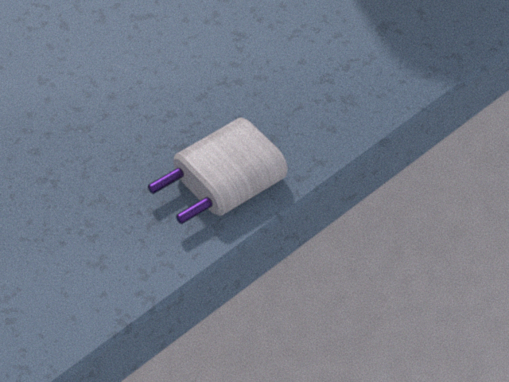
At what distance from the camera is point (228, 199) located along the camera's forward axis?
59.7 cm

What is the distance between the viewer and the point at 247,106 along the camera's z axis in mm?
643

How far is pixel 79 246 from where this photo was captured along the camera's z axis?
1.961ft

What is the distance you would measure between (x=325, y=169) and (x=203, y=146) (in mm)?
51

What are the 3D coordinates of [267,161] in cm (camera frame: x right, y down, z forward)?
(0.5, -1.2, 60.4)

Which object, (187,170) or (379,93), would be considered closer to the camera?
(187,170)

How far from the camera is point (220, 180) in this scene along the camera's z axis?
0.60 metres

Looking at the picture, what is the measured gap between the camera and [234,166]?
0.60 metres

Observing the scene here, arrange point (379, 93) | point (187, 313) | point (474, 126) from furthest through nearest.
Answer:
point (474, 126)
point (379, 93)
point (187, 313)

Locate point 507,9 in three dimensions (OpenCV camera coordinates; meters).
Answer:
(0.111, -0.079, 0.678)

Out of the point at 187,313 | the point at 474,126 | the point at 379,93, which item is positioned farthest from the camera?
the point at 474,126

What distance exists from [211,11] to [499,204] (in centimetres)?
84.6

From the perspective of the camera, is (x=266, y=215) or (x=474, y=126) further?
(x=474, y=126)

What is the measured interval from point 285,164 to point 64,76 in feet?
0.36

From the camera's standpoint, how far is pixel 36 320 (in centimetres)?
57.6

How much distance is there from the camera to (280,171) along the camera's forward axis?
23.90 inches

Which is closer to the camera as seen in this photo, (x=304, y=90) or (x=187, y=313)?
(x=187, y=313)

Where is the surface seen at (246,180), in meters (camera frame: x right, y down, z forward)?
(-0.003, -0.004, 0.600)

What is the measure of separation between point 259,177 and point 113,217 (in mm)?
60

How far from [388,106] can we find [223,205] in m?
0.09

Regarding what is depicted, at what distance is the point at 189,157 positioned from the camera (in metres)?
0.60

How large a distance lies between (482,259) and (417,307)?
0.273 ft

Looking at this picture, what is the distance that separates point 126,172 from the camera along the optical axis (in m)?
0.62
